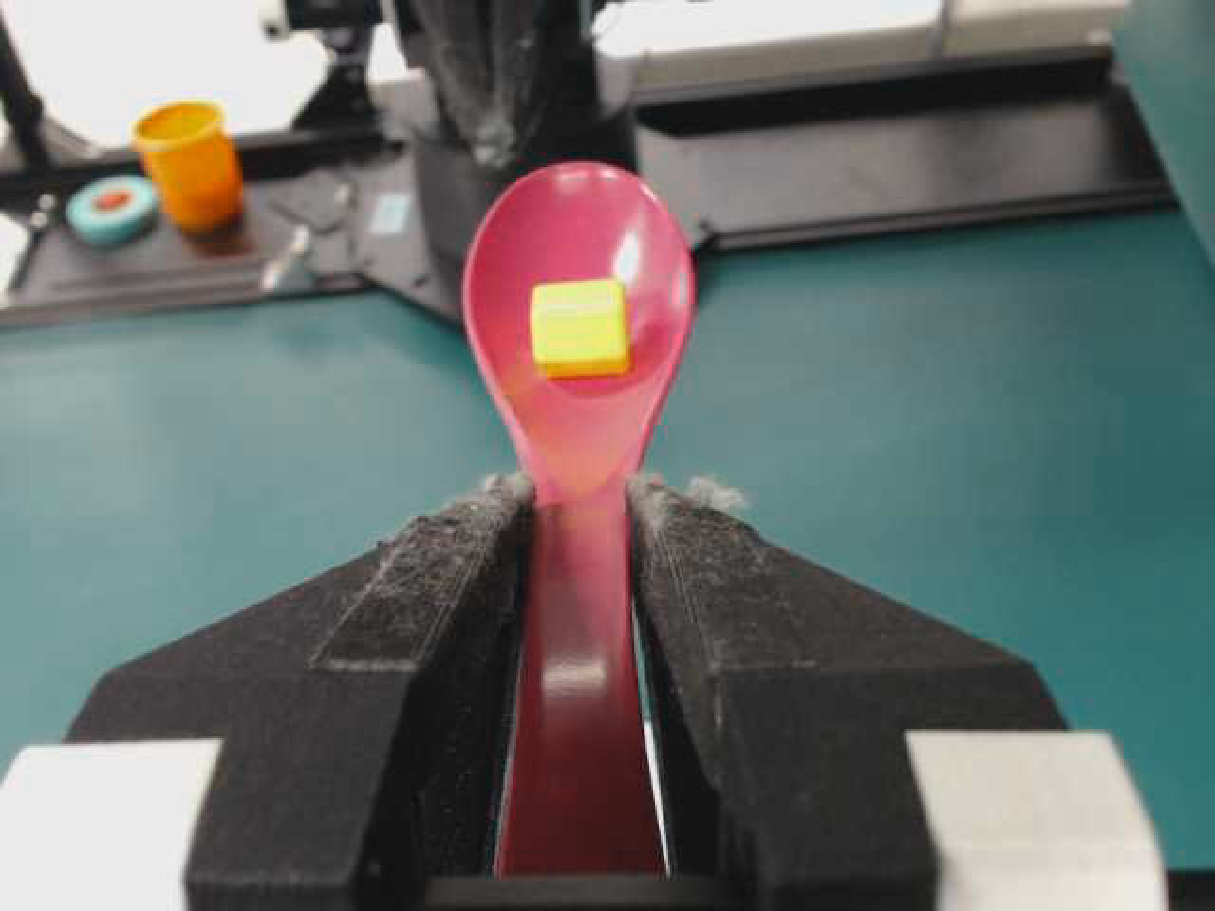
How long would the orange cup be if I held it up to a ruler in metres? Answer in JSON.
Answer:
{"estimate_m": 0.084}
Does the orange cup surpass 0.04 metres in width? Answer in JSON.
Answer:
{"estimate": true}
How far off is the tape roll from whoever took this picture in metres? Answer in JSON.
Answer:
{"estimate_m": 0.797}
